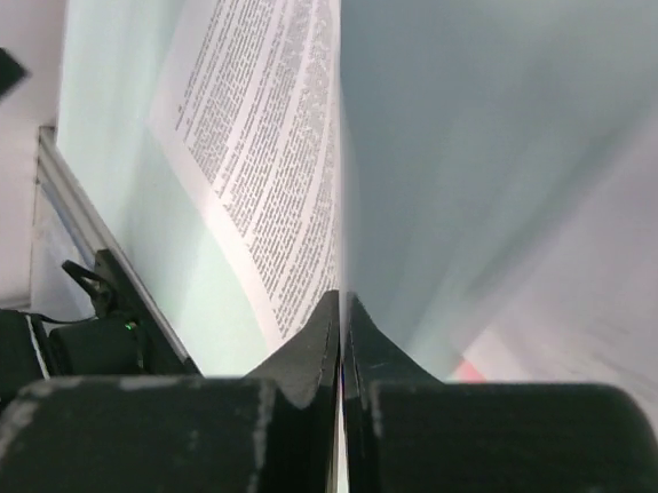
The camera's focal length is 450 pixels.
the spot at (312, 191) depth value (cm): 24.0
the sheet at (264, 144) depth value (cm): 26.2
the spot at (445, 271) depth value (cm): 19.0
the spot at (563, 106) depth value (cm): 14.8
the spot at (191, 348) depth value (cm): 35.6
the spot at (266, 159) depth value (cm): 26.4
